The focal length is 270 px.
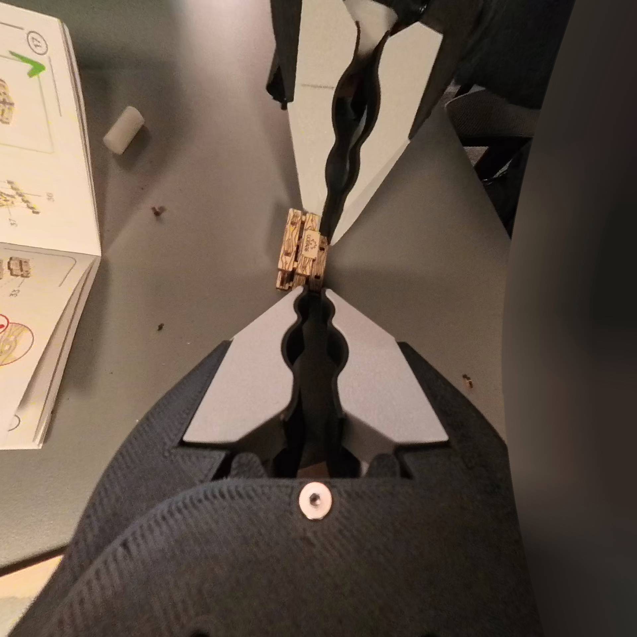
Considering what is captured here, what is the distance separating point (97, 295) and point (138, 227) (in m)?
0.042

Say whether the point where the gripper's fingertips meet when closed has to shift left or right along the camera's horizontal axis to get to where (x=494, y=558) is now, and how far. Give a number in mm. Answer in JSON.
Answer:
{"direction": "right", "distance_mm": 28}

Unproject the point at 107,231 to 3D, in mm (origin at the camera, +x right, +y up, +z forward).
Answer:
(-110, 46, 140)

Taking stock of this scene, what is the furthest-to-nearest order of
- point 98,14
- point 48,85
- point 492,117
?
point 492,117 → point 98,14 → point 48,85

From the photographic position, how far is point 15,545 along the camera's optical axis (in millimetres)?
101

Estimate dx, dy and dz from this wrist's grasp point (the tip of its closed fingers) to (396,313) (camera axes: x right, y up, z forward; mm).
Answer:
(48, -12, 15)

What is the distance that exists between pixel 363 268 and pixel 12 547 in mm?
198

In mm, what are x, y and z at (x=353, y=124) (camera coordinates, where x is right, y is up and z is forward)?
(26, 146, 202)

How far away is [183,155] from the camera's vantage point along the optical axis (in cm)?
16.2

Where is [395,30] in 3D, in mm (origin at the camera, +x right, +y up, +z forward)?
(37, 139, 128)

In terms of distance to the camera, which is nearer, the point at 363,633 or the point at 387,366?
the point at 363,633

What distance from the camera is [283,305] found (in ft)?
0.380

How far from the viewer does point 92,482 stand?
111 millimetres

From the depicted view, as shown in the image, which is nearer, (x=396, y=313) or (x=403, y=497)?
(x=403, y=497)

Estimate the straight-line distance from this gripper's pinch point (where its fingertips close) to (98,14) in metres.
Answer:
0.235

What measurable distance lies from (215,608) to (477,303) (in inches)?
7.79

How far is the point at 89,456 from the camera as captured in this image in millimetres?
113

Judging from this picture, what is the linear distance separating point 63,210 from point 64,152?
0.025m

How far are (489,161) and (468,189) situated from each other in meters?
0.395

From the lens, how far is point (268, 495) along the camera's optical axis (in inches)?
2.00

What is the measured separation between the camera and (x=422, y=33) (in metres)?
0.118

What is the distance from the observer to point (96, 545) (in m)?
0.047

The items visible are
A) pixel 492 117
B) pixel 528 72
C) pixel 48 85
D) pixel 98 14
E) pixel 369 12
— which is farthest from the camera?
pixel 492 117

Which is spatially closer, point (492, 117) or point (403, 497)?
point (403, 497)

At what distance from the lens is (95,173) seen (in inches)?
5.76

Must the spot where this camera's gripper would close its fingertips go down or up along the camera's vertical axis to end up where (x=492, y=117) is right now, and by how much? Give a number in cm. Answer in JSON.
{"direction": "up", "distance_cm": 26.8}

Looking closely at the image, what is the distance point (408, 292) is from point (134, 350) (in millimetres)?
156
